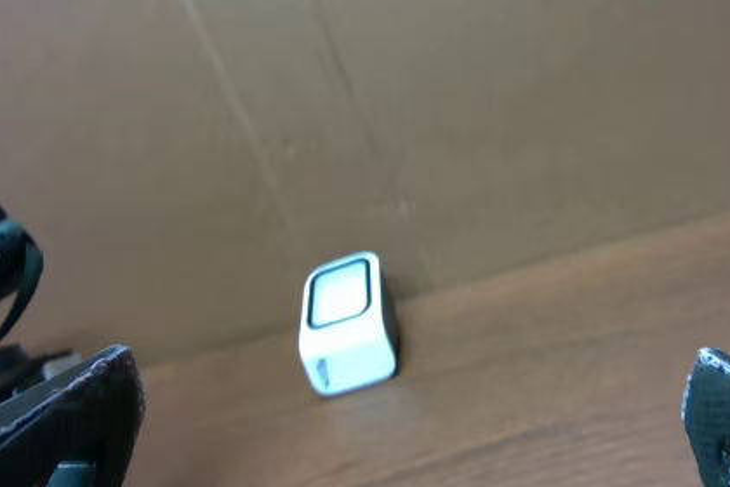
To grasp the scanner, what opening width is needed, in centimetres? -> 9.3 centimetres
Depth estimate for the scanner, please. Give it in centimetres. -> 54.9 centimetres
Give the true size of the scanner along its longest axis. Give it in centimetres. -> 14.0 centimetres
